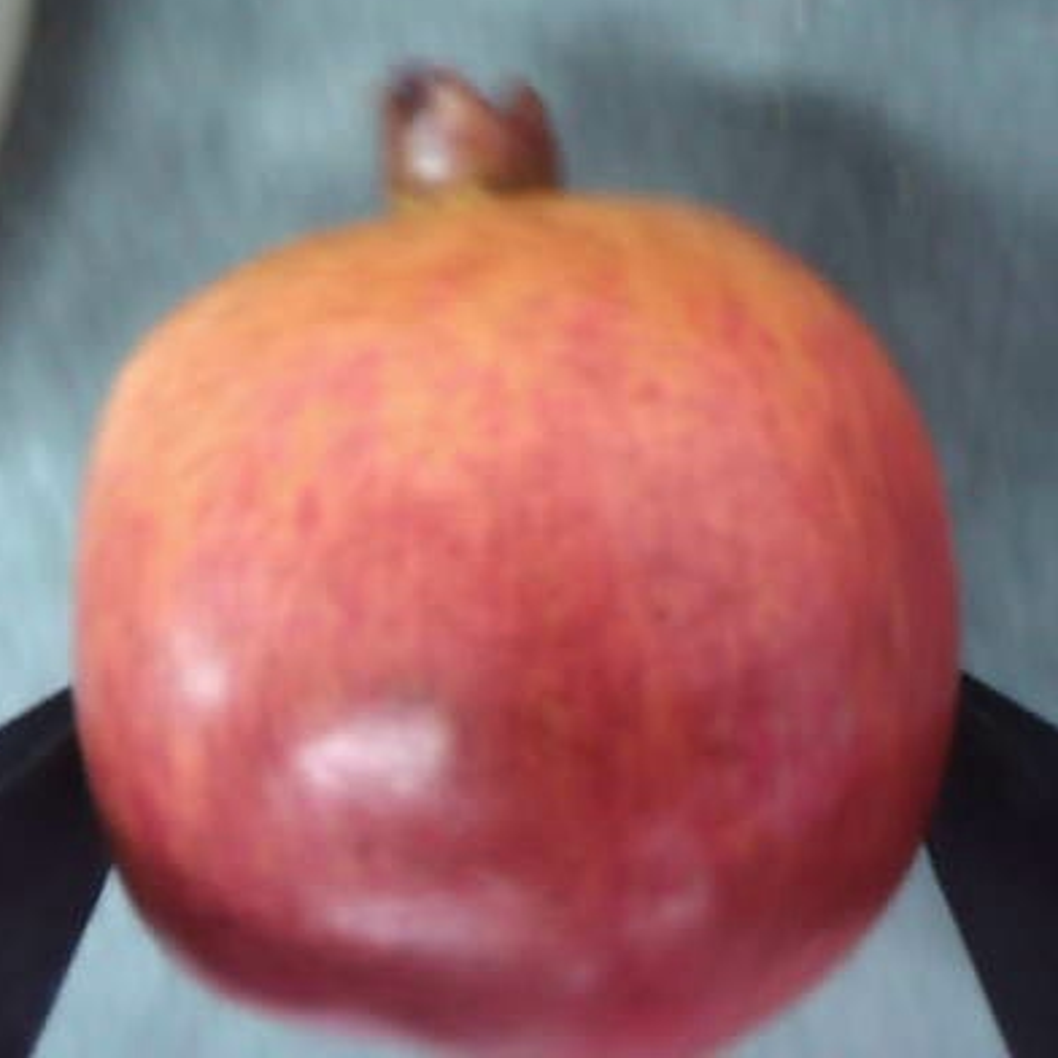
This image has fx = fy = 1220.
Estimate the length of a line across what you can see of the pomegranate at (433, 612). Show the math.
Physical size ≈ 6.6 cm
Edge pixels: (79, 612), (956, 612)
Size in pixels = 956 − 79 = 877 px
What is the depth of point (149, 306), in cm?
16.5
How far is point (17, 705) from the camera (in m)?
0.17
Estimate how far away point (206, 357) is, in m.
0.09
